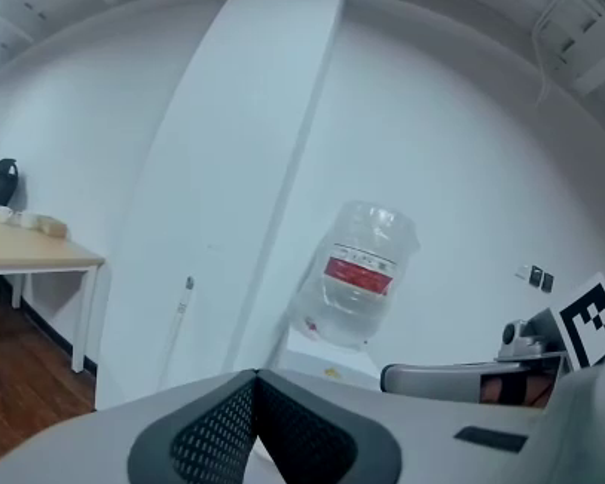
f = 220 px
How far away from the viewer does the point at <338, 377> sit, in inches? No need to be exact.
24 inches

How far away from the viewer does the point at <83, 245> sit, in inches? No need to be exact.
37 inches

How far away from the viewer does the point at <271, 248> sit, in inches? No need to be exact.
35 inches

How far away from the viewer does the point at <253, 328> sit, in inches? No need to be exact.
36 inches

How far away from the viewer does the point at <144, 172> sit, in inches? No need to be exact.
28 inches

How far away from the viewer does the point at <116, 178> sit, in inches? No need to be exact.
38 inches

